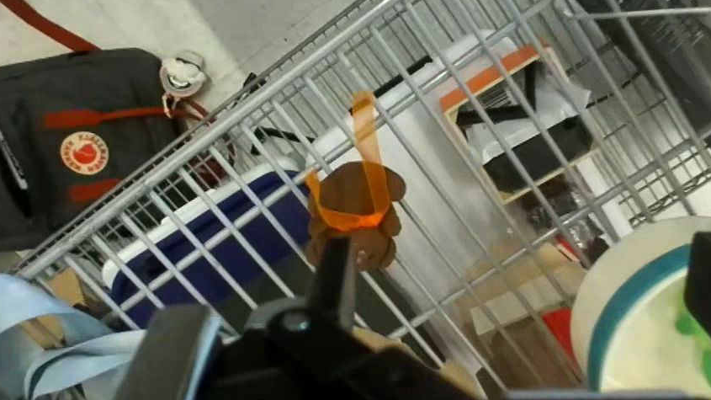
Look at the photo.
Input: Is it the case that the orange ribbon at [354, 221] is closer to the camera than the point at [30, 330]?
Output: yes
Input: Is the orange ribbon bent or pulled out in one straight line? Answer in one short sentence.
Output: The orange ribbon is bent.
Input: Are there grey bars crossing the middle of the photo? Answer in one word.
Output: Yes
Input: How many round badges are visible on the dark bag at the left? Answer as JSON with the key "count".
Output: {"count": 1}
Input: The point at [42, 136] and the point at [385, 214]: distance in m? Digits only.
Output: 0.76
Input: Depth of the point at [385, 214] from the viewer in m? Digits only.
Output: 0.29
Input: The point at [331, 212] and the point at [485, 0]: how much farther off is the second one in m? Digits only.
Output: 0.68
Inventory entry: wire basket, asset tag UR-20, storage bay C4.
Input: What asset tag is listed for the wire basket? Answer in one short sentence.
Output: The asset tag listed is UR-20.
